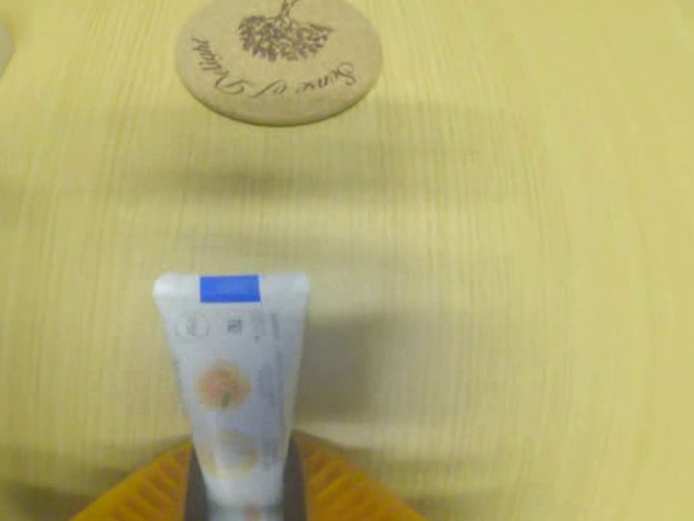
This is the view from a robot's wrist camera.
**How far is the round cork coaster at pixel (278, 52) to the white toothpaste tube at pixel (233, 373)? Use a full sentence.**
From the round cork coaster at pixel (278, 52) to the white toothpaste tube at pixel (233, 373) it is 0.158 metres.

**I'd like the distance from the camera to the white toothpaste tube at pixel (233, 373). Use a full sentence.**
The z-distance from the camera to the white toothpaste tube at pixel (233, 373) is 0.108 metres.

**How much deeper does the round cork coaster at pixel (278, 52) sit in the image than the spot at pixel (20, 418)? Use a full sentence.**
The depth gap between the spot at pixel (20, 418) and the farther round cork coaster at pixel (278, 52) is 0.051 metres.

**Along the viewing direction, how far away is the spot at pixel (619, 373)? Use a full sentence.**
The range from the camera to the spot at pixel (619, 373) is 0.174 metres.

